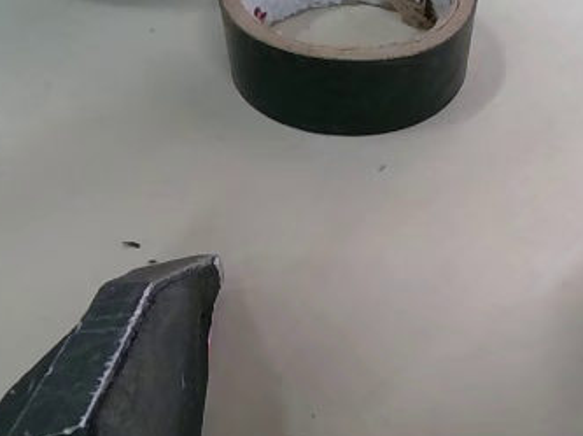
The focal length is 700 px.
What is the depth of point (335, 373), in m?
0.102
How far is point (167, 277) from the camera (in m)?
0.083
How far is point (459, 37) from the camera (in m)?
0.130
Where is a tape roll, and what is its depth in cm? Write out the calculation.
Location: (361, 90)
Edges: (227, 49), (474, 7)
Apparent size = √((474 − 227)² + (49 − 7)²) = 251 px
Real size ≈ 4.7 cm
Distance = focal length × real size ÷ apparent size = 700 × 4.7 ÷ 251 = 13.1 cm
